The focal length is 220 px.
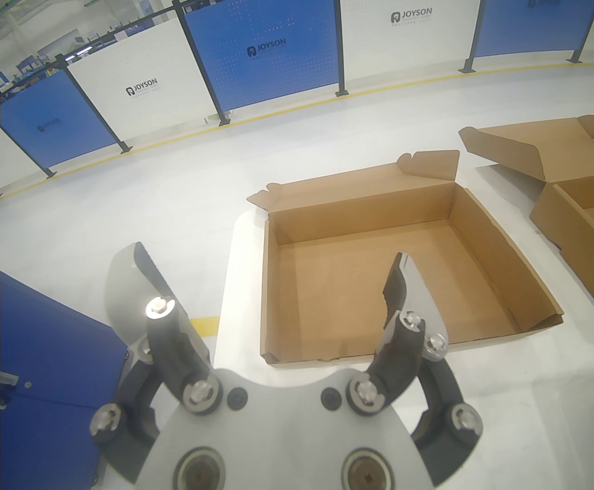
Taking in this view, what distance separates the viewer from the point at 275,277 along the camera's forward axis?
0.347m

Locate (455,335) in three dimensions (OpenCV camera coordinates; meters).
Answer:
(0.208, 0.113, 0.265)

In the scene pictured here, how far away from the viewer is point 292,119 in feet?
8.390

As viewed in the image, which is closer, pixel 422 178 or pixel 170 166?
pixel 422 178

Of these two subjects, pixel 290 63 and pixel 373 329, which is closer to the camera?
pixel 373 329

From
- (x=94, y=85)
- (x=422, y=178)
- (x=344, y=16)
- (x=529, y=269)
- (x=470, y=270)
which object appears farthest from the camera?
(x=94, y=85)

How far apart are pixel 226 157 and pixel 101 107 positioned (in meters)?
1.929

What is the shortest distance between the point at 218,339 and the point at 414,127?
232.0 cm

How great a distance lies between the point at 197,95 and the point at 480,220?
3.289 m

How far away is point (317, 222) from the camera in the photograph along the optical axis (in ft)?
1.281

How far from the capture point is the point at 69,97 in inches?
97.88

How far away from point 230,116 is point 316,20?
146.8cm

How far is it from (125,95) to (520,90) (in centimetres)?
443.5

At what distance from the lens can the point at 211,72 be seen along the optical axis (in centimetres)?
247.2

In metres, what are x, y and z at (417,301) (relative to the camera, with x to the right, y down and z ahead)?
(0.055, 0.024, 0.092)

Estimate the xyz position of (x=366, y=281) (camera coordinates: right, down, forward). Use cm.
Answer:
(12.0, 5.6, 33.8)

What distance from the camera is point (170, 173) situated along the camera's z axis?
236.6 centimetres

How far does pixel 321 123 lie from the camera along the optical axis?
7.635 ft

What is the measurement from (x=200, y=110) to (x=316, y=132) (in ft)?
5.419

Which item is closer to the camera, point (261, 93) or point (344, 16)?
point (344, 16)

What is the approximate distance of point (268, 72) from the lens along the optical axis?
8.223 ft

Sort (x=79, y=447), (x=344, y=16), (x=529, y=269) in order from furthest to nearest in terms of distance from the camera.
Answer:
(x=344, y=16), (x=79, y=447), (x=529, y=269)

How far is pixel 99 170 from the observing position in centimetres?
294.2
